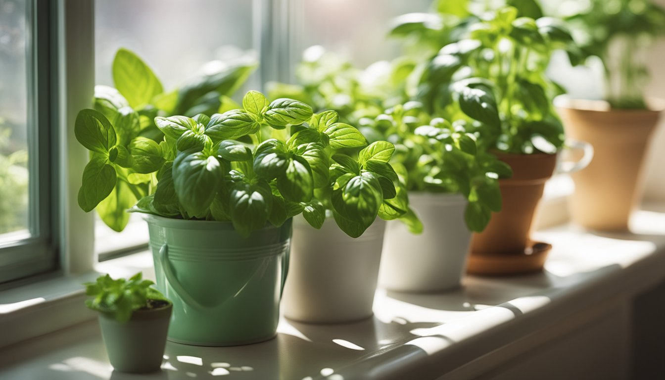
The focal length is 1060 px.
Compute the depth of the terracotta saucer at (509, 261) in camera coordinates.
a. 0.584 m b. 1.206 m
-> b. 1.206 m
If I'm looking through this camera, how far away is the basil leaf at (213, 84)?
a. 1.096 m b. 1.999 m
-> a. 1.096 m
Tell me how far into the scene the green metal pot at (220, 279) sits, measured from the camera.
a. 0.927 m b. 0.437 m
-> a. 0.927 m
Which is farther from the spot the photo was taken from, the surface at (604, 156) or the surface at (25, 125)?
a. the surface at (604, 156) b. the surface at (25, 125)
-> a. the surface at (604, 156)
